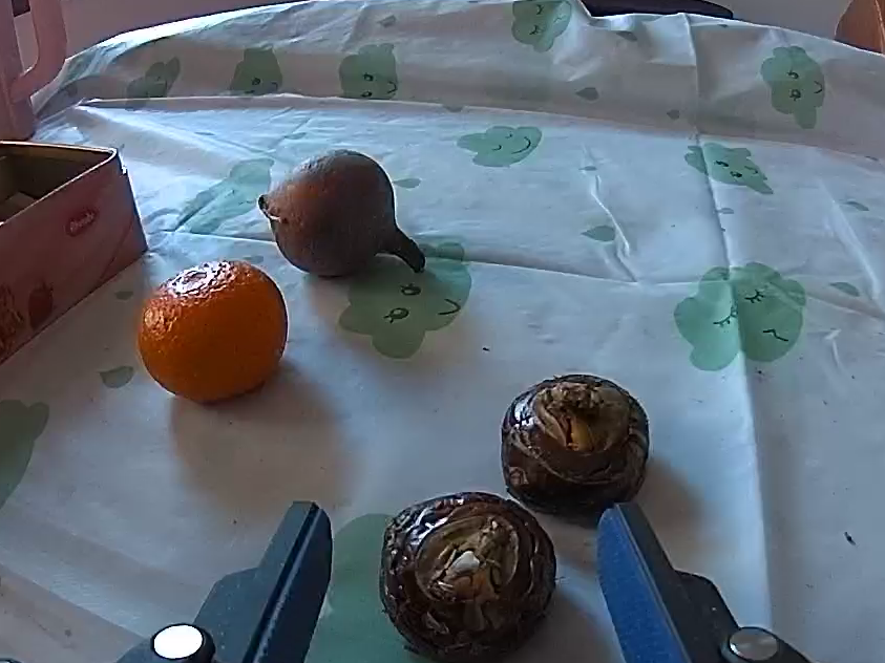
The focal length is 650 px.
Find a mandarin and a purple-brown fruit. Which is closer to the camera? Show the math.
Mandarin: at (211, 330), depth ≈ 17.0 cm
Purple-brown fruit: at (338, 212), depth ≈ 21.5 cm
Comparison: 17.0 < 21.5
Closer to the camera: mandarin
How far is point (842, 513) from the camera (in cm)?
14.5
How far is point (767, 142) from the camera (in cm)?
34.6
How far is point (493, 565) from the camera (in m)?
0.119
